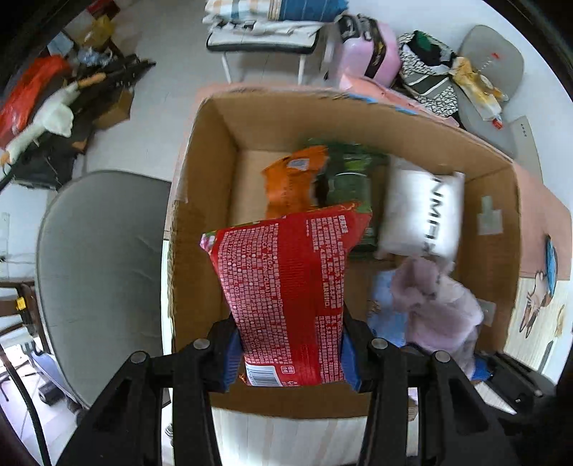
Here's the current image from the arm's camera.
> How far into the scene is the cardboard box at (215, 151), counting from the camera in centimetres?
18.5 centimetres, roughly.
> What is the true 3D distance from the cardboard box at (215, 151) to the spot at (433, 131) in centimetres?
Roughly 20.8 centimetres.
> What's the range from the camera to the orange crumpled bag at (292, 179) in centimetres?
Somewhere near 19.4 centimetres.
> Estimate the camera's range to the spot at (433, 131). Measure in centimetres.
I'd say 15.3 centimetres.
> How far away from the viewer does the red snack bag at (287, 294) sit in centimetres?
Close to 8.9 centimetres.
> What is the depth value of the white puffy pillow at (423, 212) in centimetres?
Depth: 19.0 centimetres.
